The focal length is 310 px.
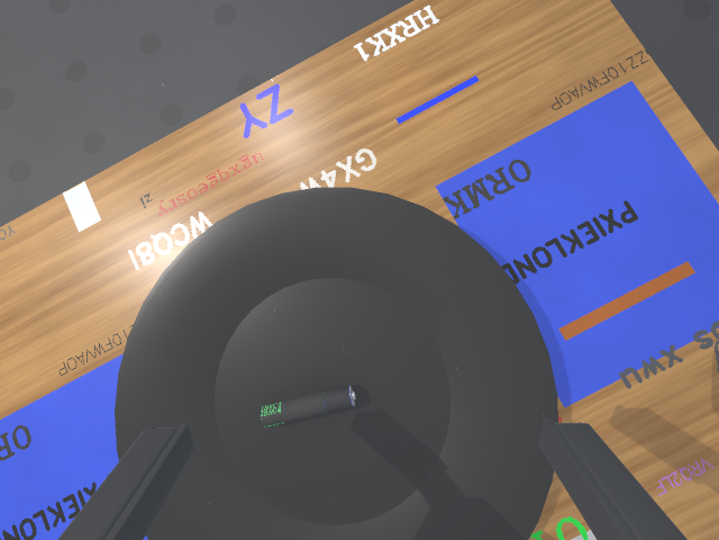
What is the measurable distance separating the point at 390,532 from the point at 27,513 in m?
0.191

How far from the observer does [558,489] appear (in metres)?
0.147

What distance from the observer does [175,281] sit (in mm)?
155

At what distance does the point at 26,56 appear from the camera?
0.191 meters

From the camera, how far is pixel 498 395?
0.142 metres

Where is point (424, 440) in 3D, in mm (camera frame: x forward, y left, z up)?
(149, -31, -82)

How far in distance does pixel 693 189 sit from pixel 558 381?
119mm

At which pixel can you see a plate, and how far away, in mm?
[331,326], 157 mm

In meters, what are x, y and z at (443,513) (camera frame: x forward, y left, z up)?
(0.141, -0.038, -0.111)

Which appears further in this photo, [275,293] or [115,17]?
[115,17]

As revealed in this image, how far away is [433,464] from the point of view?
0.485ft

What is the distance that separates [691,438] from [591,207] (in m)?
0.118

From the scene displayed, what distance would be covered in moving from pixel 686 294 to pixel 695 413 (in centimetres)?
5.6

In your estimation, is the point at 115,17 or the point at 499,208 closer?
the point at 499,208

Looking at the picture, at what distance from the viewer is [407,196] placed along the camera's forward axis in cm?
16.5

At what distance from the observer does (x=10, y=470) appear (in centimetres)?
16.6

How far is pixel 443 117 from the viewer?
0.551ft
